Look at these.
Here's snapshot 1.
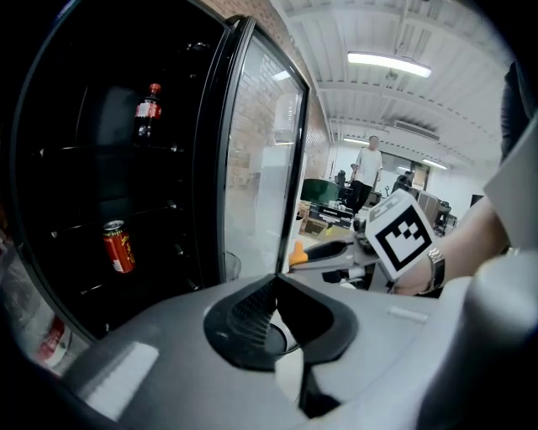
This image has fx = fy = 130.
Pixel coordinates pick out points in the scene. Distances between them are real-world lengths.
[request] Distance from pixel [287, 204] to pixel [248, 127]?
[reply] About 0.33 m.
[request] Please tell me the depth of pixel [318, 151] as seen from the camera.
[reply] About 2.99 m.
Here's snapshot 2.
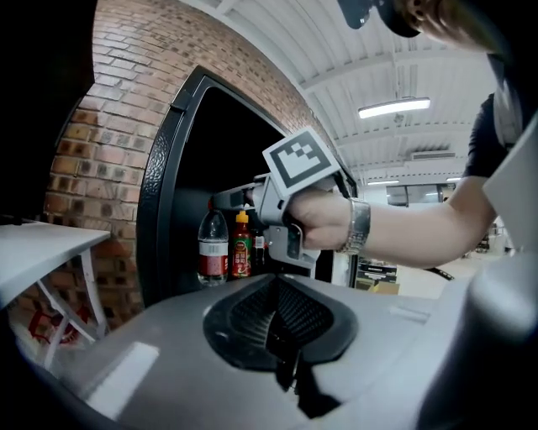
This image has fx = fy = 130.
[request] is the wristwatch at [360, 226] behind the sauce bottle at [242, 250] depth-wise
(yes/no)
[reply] No.
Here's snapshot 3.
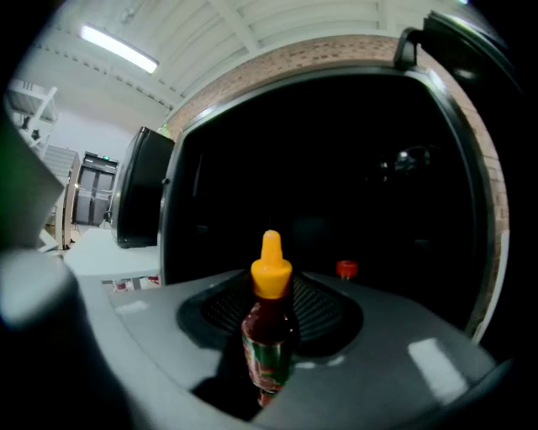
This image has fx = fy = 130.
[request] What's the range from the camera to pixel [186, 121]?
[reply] About 1.10 m.
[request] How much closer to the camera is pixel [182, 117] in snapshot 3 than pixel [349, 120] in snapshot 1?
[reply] 1.80 m.
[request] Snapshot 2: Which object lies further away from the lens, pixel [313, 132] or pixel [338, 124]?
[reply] Pixel [338, 124].
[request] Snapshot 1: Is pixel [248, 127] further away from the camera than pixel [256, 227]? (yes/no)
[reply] No.
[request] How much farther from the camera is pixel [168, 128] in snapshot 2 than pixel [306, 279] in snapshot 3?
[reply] 0.02 m.
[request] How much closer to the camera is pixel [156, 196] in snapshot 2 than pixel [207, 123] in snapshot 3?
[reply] 0.05 m.
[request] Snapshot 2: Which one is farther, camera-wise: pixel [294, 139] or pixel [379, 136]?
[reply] Pixel [379, 136].
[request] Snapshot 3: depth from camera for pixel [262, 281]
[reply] About 0.09 m.
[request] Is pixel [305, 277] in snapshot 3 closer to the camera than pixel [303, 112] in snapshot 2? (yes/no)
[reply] Yes.
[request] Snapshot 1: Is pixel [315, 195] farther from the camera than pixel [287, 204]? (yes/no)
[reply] Yes.
